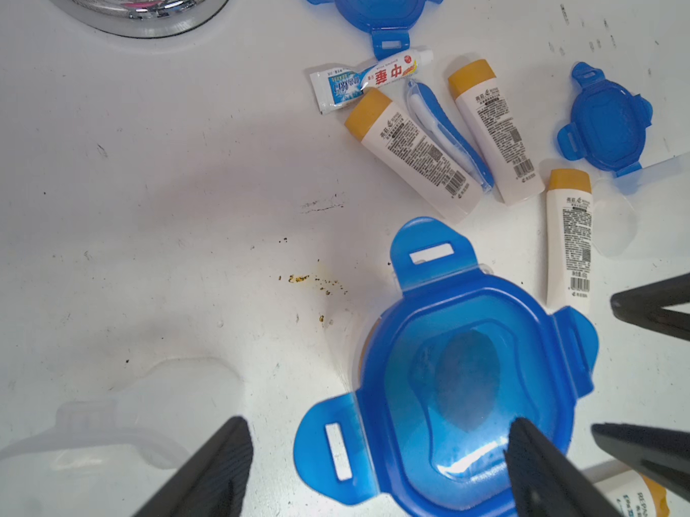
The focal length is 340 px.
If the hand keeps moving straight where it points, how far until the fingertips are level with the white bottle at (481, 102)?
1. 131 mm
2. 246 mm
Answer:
2. 246 mm
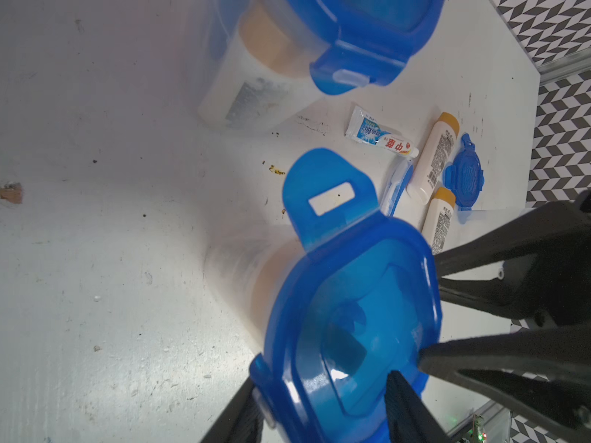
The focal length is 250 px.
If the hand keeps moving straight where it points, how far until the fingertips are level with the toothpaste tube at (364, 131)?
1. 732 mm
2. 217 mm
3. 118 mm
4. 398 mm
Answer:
2. 217 mm
